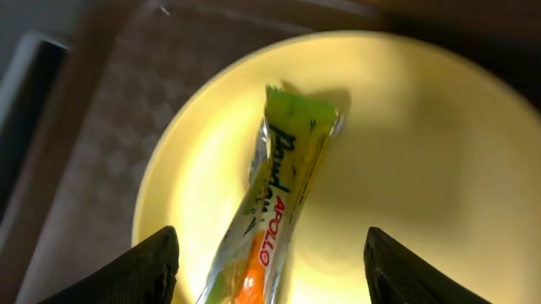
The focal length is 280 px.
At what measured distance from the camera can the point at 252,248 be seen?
0.374 ft

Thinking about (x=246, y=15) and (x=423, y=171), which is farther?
(x=246, y=15)

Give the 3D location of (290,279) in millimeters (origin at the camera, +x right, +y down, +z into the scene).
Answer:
(11, 62, 131)

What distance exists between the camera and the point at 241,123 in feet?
0.439

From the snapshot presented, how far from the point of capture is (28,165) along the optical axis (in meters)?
0.155

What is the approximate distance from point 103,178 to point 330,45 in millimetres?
142

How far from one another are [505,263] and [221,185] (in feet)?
0.419

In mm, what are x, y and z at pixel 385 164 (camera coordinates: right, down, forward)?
(57, 7, 132)

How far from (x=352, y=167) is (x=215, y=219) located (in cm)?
7.3

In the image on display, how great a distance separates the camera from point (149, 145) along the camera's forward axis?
6.06 inches

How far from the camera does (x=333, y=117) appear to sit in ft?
0.401

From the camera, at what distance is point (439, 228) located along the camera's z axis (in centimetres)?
12.5

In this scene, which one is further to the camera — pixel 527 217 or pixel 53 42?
pixel 53 42

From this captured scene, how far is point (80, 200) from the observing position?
0.158 meters

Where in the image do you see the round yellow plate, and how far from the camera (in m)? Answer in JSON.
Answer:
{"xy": [423, 152], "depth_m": 0.129}

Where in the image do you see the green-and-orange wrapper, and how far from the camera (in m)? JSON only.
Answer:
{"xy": [283, 186], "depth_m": 0.118}

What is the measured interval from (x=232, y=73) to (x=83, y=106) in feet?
0.328

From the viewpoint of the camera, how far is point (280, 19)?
0.481 feet

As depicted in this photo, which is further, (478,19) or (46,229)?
(46,229)
